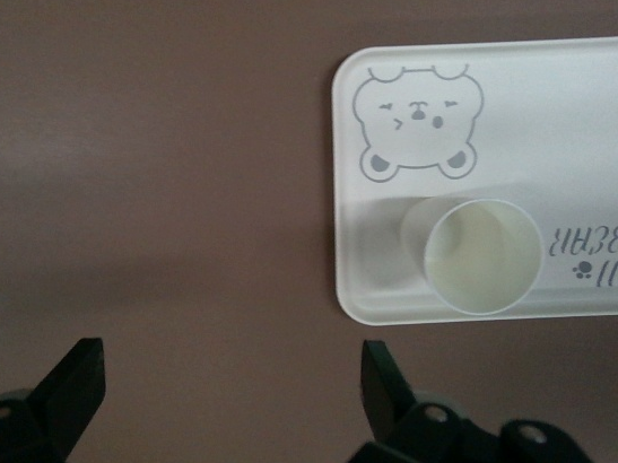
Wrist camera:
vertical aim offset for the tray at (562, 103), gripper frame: Up 121 mm
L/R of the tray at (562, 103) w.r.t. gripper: Right
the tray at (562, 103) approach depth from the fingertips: 191 mm
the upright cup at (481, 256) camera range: 357 mm
